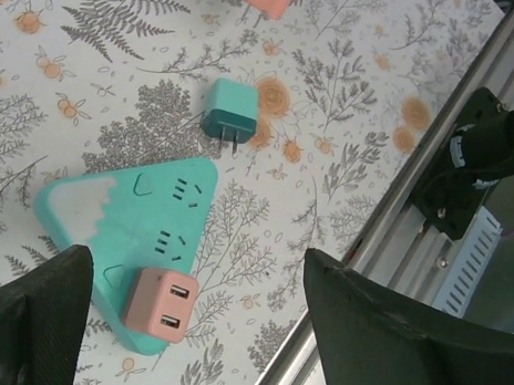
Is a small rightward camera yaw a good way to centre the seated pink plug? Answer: no
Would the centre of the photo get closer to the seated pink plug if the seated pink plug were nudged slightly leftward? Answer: no
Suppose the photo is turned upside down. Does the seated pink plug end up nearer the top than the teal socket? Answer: yes
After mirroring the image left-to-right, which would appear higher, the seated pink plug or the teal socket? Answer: the teal socket
